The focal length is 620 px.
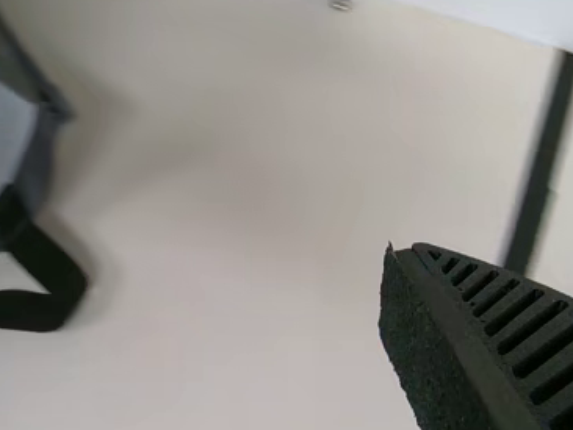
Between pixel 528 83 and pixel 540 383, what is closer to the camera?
pixel 540 383

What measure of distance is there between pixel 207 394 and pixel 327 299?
0.092 m

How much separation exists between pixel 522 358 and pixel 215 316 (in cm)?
29.6

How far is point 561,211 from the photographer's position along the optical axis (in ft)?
1.345

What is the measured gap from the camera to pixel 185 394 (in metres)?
0.347

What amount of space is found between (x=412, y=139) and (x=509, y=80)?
8.7 cm

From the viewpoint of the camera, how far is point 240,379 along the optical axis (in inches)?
13.90

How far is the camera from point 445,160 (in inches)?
16.58

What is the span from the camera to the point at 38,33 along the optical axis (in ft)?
1.477

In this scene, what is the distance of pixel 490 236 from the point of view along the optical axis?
40.0 cm

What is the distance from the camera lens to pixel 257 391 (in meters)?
0.351

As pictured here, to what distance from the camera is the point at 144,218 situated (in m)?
0.392

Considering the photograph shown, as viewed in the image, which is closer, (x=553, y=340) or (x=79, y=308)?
(x=553, y=340)

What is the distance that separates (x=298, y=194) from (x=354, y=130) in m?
0.063

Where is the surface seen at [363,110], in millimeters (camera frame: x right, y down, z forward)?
(52, -72, 434)

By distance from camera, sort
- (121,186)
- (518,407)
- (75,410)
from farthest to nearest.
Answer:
1. (121,186)
2. (75,410)
3. (518,407)

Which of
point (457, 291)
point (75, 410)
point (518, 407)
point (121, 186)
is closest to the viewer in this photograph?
point (518, 407)

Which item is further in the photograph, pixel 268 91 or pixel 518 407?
pixel 268 91

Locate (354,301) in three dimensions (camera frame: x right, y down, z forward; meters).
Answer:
(0.040, 0.052, 0.377)

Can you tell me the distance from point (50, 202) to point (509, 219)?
0.296 m

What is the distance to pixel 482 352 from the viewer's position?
0.281ft

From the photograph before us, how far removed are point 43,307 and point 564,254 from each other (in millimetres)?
322

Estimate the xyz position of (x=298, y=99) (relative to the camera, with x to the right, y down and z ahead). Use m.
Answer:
(0.007, -0.081, 0.435)
